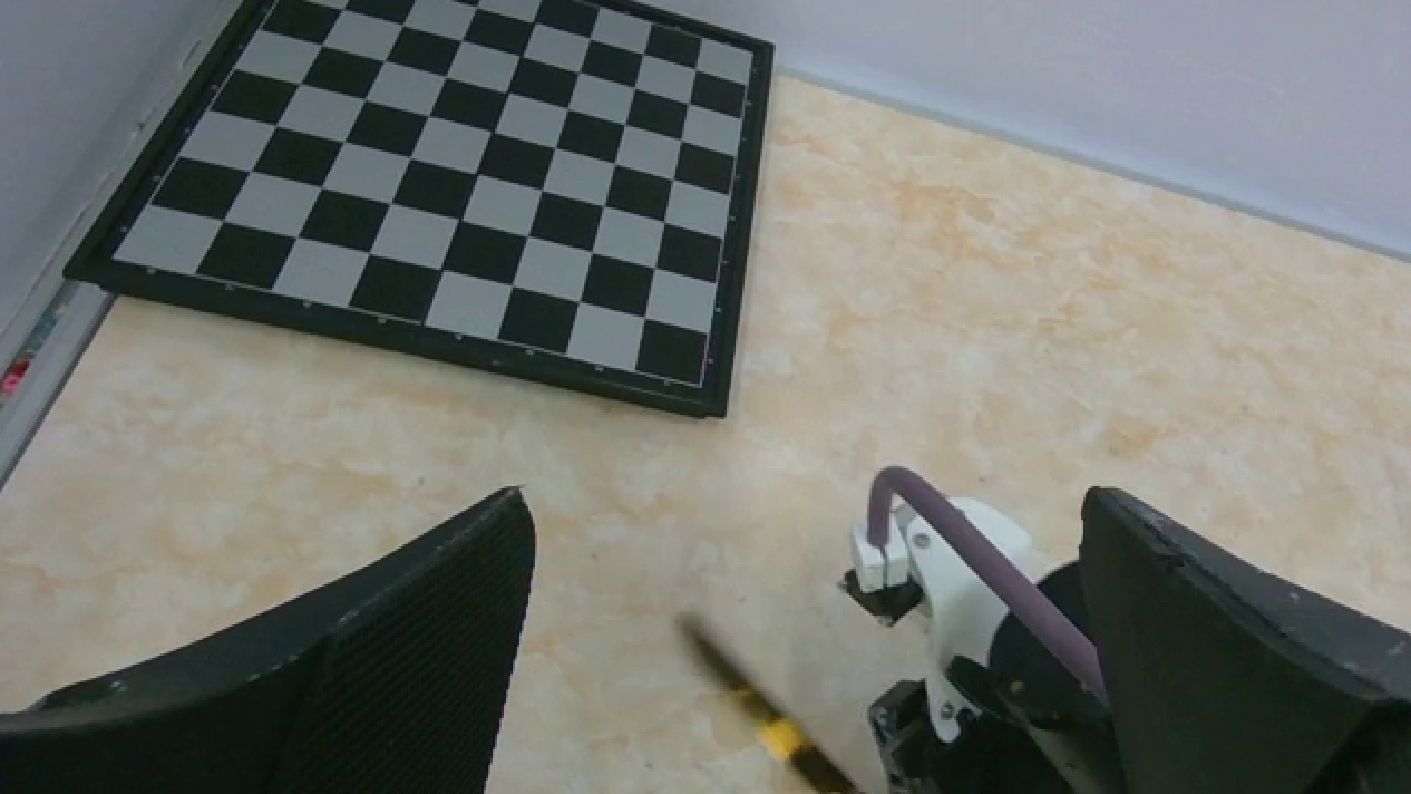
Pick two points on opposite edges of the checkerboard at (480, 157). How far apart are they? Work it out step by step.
Real size ~ 31.3 cm
Edges: (186, 95), (749, 215)
Size in pixels = sqrt((749 - 186)**2 + (215 - 95)**2) = 576 px
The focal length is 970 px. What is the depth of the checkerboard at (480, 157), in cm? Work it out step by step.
Depth = focal length * real size / size in pixels = 970 * 31.3 / 576 = 52.7 cm
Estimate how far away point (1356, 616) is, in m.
0.095
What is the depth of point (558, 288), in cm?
51.6
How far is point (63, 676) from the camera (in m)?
0.371
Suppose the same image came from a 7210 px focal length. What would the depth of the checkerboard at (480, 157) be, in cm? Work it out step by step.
Depth = focal length * real size / size in pixels = 7210 * 31.3 / 576 = 391.8 cm
